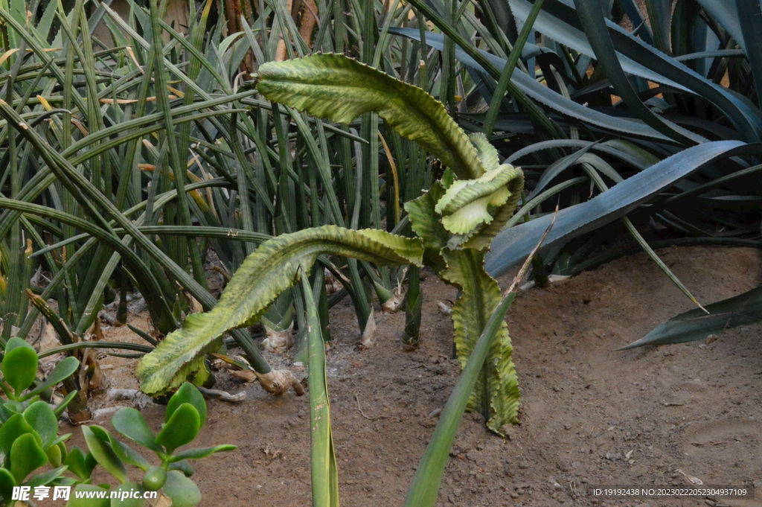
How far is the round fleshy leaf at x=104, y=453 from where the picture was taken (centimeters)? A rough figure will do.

about 68 centimeters

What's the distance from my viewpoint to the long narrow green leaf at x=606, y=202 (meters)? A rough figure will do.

about 1.01 meters

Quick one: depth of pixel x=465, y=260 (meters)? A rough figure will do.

about 0.91 meters

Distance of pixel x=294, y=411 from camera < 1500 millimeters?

yep

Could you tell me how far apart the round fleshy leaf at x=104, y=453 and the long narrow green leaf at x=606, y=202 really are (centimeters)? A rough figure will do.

about 62 centimeters

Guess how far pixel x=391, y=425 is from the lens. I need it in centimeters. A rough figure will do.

about 99 centimeters

